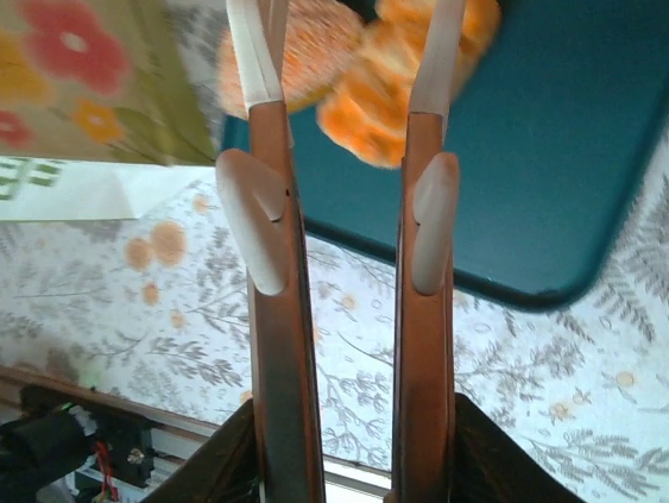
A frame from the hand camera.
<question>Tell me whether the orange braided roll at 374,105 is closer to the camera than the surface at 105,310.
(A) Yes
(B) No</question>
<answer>(A) Yes</answer>
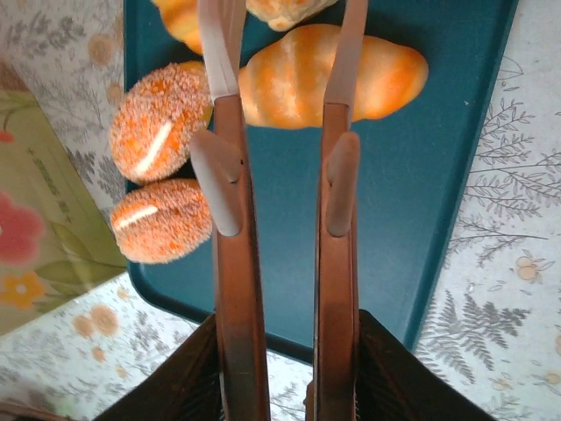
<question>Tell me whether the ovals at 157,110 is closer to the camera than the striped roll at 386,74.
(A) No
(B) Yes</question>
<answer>(A) No</answer>
